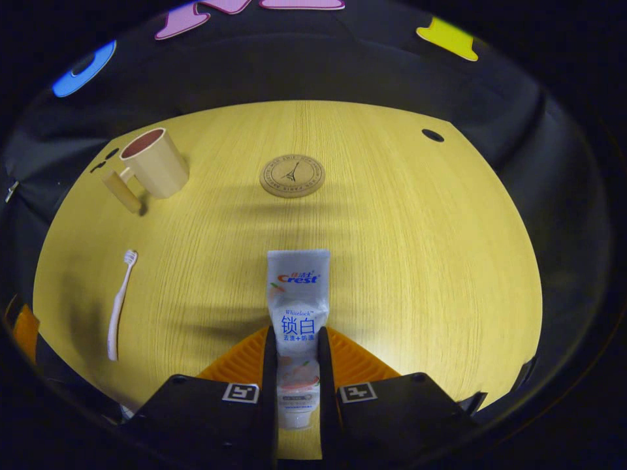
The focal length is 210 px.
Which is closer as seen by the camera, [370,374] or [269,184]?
[370,374]

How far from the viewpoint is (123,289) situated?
0.17m

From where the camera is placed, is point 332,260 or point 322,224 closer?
point 332,260

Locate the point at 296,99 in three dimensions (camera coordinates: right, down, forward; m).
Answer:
(-0.033, -0.394, 0.433)

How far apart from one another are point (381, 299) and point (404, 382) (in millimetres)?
139

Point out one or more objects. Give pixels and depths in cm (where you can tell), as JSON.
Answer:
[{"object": "toothbrush", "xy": [119, 307]}, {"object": "white toothpaste tube", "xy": [298, 294], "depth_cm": 12.3}]

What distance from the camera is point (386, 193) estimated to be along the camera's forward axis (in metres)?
0.27

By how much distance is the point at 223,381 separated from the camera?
2.66 inches

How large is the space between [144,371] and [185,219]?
23.3 centimetres

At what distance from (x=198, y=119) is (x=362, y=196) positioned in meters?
0.47

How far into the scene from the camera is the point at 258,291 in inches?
7.74

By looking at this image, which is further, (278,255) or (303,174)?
(303,174)

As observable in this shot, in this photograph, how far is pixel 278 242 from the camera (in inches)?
8.92

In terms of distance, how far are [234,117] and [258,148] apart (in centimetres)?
18.8

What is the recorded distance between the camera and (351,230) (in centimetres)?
23.9

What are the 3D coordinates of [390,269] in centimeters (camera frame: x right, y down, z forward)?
(8.5, 4.1, 21.5)

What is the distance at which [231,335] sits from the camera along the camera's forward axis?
0.17m

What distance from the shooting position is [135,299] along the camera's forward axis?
0.18 meters
